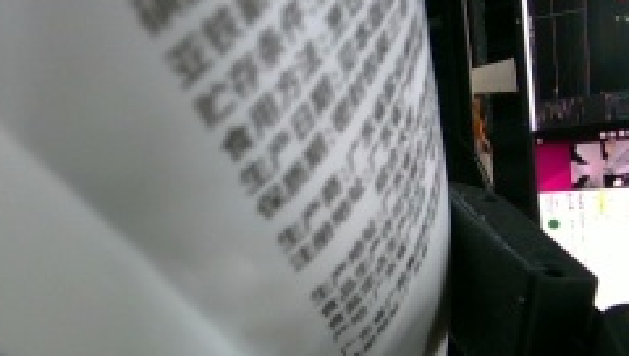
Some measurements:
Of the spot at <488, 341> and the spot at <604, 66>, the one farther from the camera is the spot at <604, 66>.
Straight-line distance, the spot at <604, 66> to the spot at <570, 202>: 0.5 metres.
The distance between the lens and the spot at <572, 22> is 1.8 metres.
